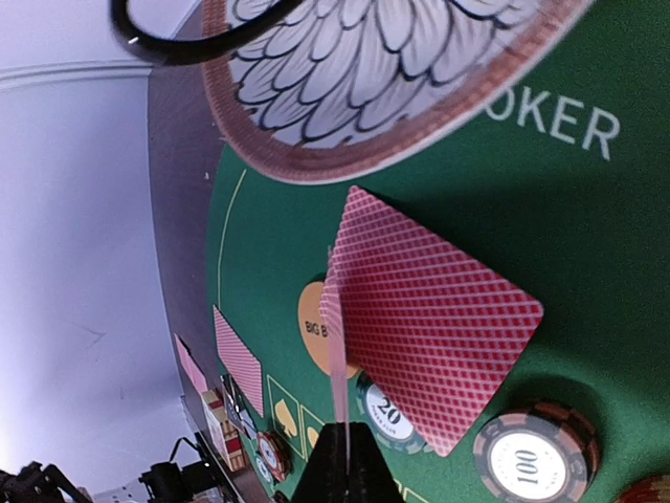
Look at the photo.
To aim at the pink-backed playing card at <441, 327>, where should the TCP go, across and up or down (cm)?
The planar move that aligns the end effector with the pink-backed playing card at <441, 327> is 3.0 centimeters to the right and 2.1 centimeters up.

Along the approach vector, what's the offset from the TCP to the pink-backed playing card at <441, 327> (cm)?
To be level with the pink-backed playing card at <441, 327>, the gripper must still advance 2.6 centimeters.

